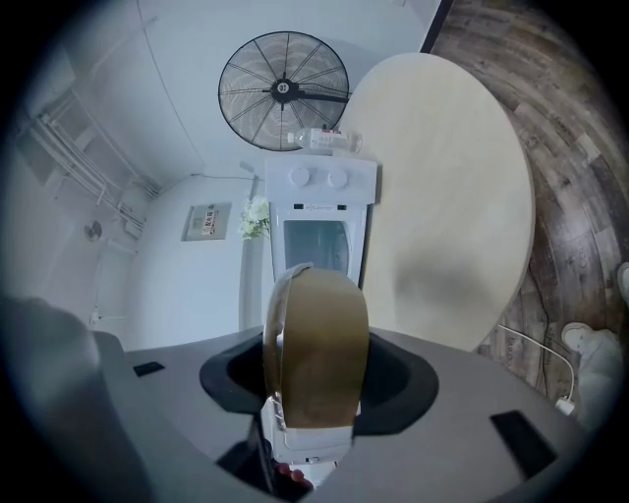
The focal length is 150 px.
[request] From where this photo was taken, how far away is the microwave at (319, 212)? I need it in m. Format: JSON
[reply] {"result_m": 0.342}
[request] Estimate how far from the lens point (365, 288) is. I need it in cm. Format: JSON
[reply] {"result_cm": 42.2}
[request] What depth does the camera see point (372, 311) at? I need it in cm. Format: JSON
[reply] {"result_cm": 37.3}
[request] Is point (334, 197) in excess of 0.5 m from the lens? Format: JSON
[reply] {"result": false}
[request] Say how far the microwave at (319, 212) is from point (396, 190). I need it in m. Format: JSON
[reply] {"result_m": 0.174}
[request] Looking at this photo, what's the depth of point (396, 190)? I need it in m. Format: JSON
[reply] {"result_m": 0.261}
